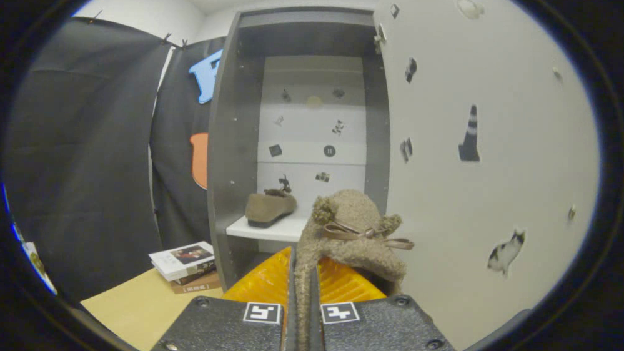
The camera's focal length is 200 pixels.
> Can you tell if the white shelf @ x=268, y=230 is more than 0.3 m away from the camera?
yes
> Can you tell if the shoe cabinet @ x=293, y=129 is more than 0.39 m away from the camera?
yes
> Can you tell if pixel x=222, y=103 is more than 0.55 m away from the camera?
no
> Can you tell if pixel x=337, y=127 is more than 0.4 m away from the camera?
yes
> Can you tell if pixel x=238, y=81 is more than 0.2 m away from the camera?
yes
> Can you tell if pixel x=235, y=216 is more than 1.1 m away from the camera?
no
